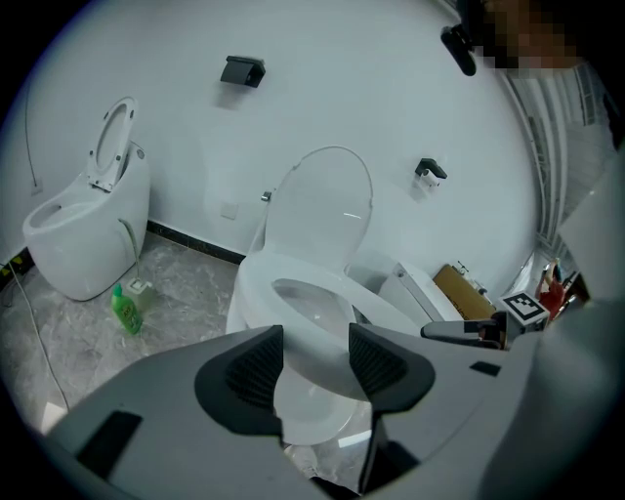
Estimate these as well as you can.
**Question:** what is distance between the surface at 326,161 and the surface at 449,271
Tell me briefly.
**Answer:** The straight-line distance between the surface at 326,161 and the surface at 449,271 is 56.3 inches.

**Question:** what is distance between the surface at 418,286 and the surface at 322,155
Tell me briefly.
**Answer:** The straight-line distance between the surface at 418,286 and the surface at 322,155 is 30.2 inches.

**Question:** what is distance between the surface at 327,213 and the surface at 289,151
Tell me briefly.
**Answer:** The straight-line distance between the surface at 327,213 and the surface at 289,151 is 16.7 inches.

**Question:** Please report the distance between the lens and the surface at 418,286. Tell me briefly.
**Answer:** In this image, the depth of the surface at 418,286 is roughly 26.7 inches.

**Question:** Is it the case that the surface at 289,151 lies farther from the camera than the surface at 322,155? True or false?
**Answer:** true

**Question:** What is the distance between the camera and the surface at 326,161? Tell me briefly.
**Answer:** Along the camera's viewing axis, the surface at 326,161 is 17.2 inches out.

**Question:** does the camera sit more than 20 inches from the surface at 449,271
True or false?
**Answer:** true

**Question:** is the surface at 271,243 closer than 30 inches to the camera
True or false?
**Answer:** true

